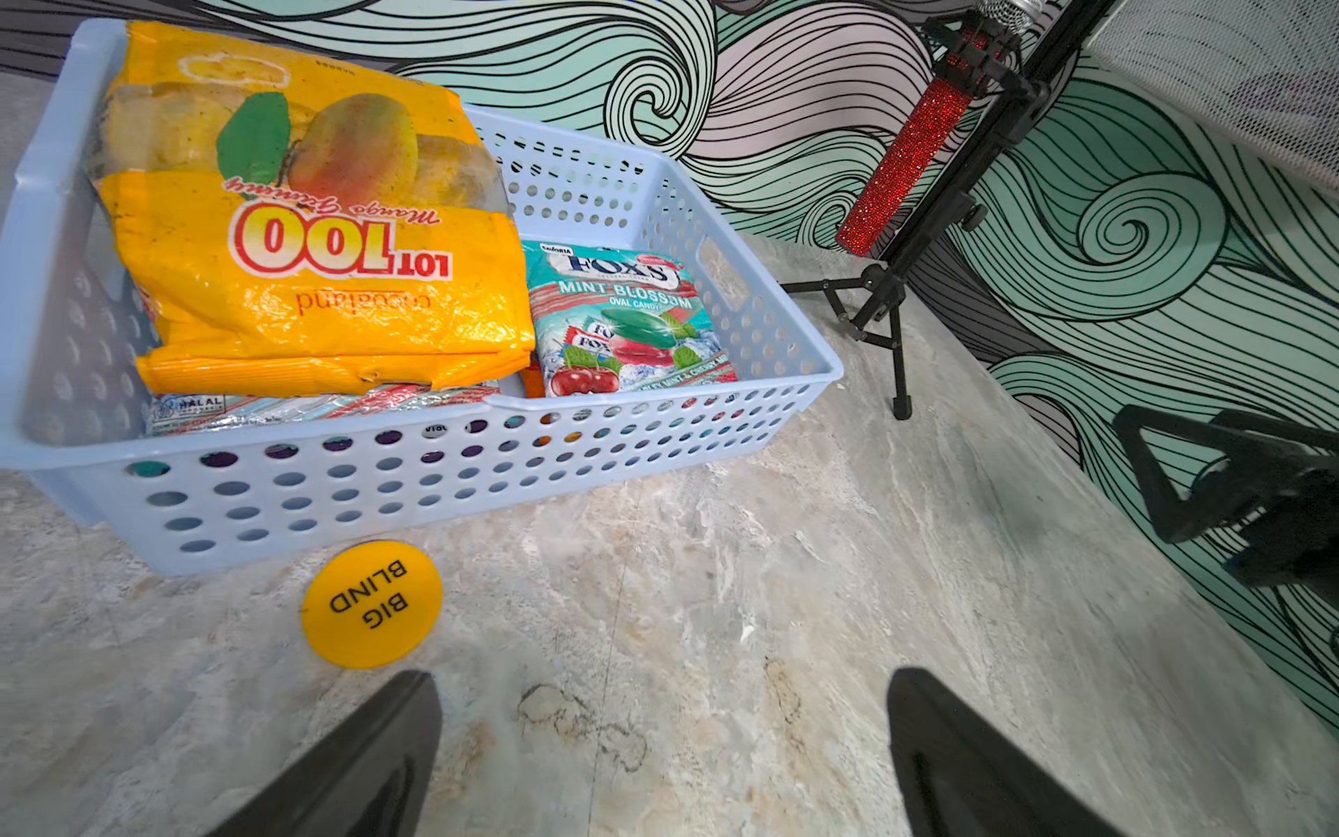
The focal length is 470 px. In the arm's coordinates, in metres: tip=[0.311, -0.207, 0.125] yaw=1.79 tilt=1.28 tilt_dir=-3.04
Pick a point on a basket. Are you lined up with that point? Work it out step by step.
Basket: at (434, 482)
Spot straight below the gripper: (544, 802)
Offset right in the image ≈ -0.071 m
Offset up in the image ≈ 0.093 m
Image right, in the arm's axes = (cos(yaw), sin(yaw)) = (cos(1.79), sin(1.79)) = (-0.217, 0.976)
Image up, in the arm's axes = (-sin(yaw), cos(yaw)) = (-0.976, -0.217)
Move = offset right * image right + offset up * image up = -0.071 * (-0.217, 0.976) + 0.093 * (-0.976, -0.217) = (-0.075, -0.089) m
Goal = tip + move = (0.311, -0.207) + (-0.075, -0.089) = (0.236, -0.296) m
Distance to move = sqrt((-0.075)^2 + (-0.089)^2) = 0.116 m
Lined up (within 0.02 m)? 0.116 >= 0.02, so no
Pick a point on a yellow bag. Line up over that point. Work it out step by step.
Yellow bag: at (311, 239)
Spot straight below the gripper: (544, 802)
Offset right in the image ≈ -0.131 m
Offset up in the image ≈ 0.138 m
Image right, in the arm's axes = (cos(yaw), sin(yaw)) = (cos(1.79), sin(1.79)) = (-0.217, 0.976)
Image up, in the arm's axes = (-sin(yaw), cos(yaw)) = (-0.976, -0.217)
Move = offset right * image right + offset up * image up = -0.131 * (-0.217, 0.976) + 0.138 * (-0.976, -0.217) = (-0.106, -0.158) m
Goal = tip + move = (0.311, -0.207) + (-0.106, -0.158) = (0.205, -0.365) m
Distance to move = sqrt((-0.106)^2 + (-0.158)^2) = 0.190 m
Lined up already (within 0.02 m)? 0.190 >= 0.02, so no
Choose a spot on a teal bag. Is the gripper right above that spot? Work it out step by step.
Teal bag: at (622, 319)
Spot straight below the gripper: (544, 802)
Offset right in the image ≈ -0.001 m
Offset up in the image ≈ 0.228 m
Image right, in the arm's axes = (cos(yaw), sin(yaw)) = (cos(1.79), sin(1.79)) = (-0.217, 0.976)
Image up, in the arm's axes = (-sin(yaw), cos(yaw)) = (-0.976, -0.217)
Move = offset right * image right + offset up * image up = -0.001 * (-0.217, 0.976) + 0.228 * (-0.976, -0.217) = (-0.222, -0.050) m
Goal = tip + move = (0.311, -0.207) + (-0.222, -0.050) = (0.089, -0.257) m
Distance to move = sqrt((-0.222)^2 + (-0.050)^2) = 0.228 m
Lined up (within 0.02 m)? 0.228 >= 0.02, so no
